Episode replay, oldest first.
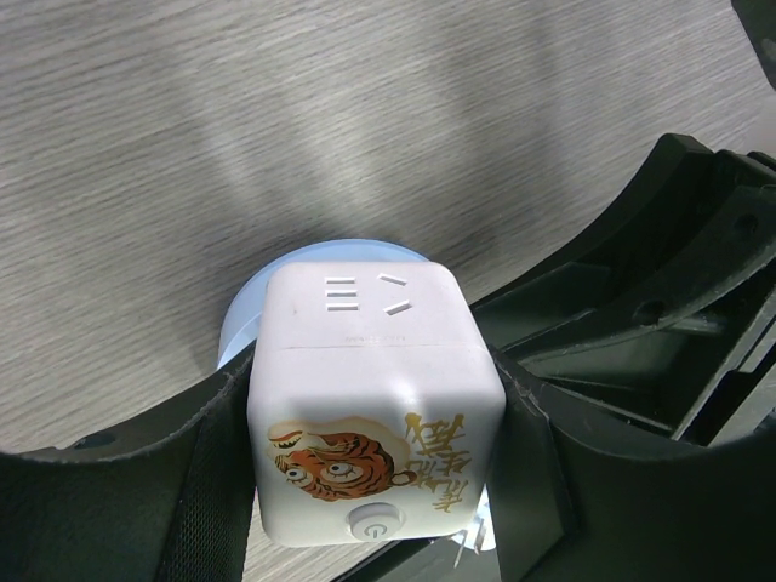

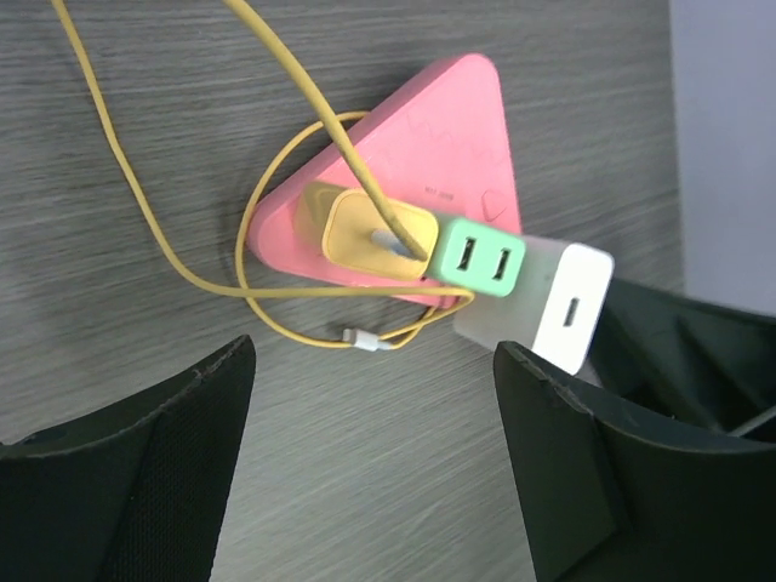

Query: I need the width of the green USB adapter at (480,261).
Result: 24 millimetres
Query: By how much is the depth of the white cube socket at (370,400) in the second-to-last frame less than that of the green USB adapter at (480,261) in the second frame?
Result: 84 millimetres
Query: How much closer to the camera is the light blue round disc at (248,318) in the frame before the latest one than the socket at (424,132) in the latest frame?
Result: 37 millimetres
